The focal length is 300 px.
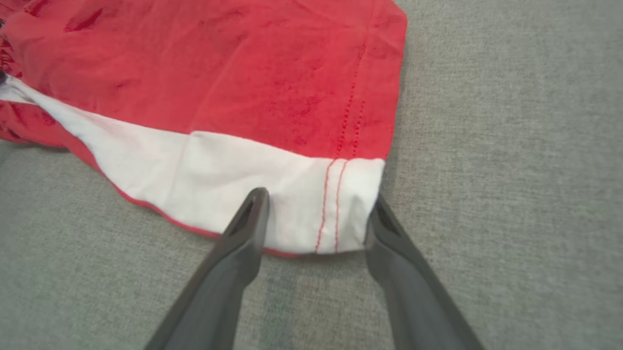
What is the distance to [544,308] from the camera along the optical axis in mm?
82

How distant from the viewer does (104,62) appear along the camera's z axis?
0.562ft

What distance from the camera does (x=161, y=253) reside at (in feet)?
0.397

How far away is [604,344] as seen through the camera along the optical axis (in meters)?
0.076

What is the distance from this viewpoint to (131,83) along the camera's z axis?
0.168 m

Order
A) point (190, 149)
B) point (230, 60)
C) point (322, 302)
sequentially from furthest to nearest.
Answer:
point (230, 60)
point (190, 149)
point (322, 302)

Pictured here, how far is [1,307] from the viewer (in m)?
0.129

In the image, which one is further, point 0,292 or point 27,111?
point 27,111

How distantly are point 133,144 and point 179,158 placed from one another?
35mm

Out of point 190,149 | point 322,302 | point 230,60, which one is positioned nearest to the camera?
point 322,302

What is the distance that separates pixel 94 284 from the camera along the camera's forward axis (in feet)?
0.398

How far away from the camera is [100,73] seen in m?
0.170

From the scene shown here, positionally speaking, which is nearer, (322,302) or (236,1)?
(322,302)

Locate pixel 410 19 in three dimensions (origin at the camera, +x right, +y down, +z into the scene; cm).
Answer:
(5.4, -8.6, 16.3)

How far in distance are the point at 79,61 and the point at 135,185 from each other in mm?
98

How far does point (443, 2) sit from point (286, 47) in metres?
0.094

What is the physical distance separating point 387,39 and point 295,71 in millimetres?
46

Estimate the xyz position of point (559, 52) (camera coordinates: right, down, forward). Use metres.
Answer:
(0.107, -0.053, 0.127)

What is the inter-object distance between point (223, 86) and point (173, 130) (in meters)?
0.034

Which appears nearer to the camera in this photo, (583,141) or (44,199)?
(583,141)

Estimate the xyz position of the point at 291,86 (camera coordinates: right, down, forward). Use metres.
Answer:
(-0.010, -0.042, 0.138)

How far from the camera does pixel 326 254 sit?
0.105m

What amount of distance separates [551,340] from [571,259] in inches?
0.95
